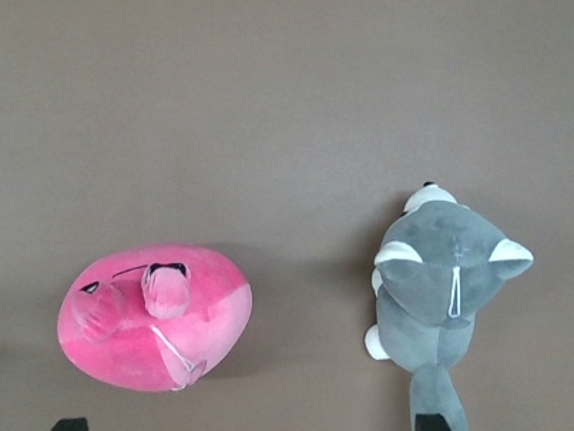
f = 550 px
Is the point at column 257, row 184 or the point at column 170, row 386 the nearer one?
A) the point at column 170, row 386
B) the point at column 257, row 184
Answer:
A)
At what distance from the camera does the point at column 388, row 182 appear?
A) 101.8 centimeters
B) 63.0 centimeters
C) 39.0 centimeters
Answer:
B)
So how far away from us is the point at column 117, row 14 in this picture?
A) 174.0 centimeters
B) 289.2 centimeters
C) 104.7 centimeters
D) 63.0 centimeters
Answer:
D)
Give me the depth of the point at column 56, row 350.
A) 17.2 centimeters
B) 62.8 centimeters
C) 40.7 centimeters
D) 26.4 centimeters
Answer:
B)
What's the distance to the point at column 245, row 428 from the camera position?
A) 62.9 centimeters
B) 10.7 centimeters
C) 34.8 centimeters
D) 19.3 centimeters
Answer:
A)
